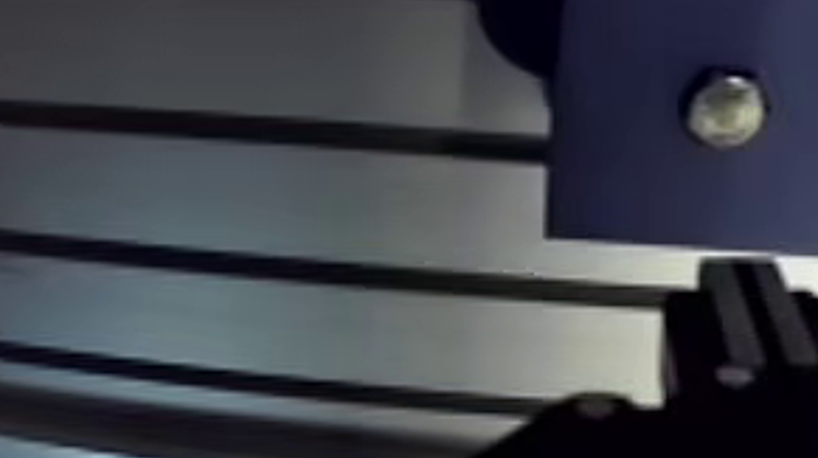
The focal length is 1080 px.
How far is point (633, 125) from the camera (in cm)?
23.7
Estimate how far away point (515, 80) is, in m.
0.309
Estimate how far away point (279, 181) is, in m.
0.328
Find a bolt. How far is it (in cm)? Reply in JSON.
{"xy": [726, 108], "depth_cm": 23.2}
